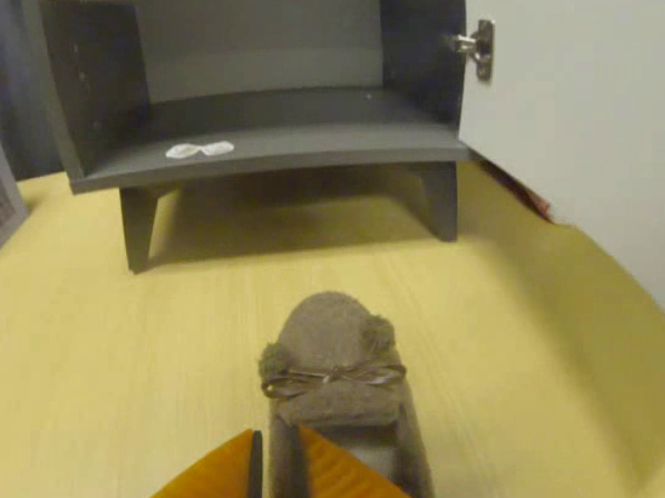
Tell me the distance from the viewpoint to pixel (x=296, y=9). Report lengths in metres. A rough figure will do. Digits only.
Answer: 0.46
Distance from camera to the brown fuzzy shoe seen at (x=336, y=362): does it exceed 0.08 m?
Answer: yes
Quick one: depth of the grey shoe cabinet seen at (x=263, y=147)? Report lengths in metres. A rough figure will do. Digits only.
Answer: 0.32
How far away does pixel (x=339, y=496) sit from the point where this was shot? Report lengths in metres. A rough figure will do. Digits only.
Answer: 0.09
depth of the metal hinge seen at (x=479, y=47)
Report lengths in metres. A rough figure will do. Digits only.
Answer: 0.26
So how far away from us is the small white sticker seen at (x=193, y=149) in this picture? Report lengths in metres. A rough figure will do. Digits only.
Answer: 0.31
Need depth of the yellow tabletop seen at (x=21, y=411) from the camera. Report lengths in metres. A rough figure will do. Digits only.
Answer: 0.21
Compute the depth of pixel (x=286, y=188) in camera coordinates. Report lengths in metres. A rough figure will do. Digits only.
Answer: 0.52
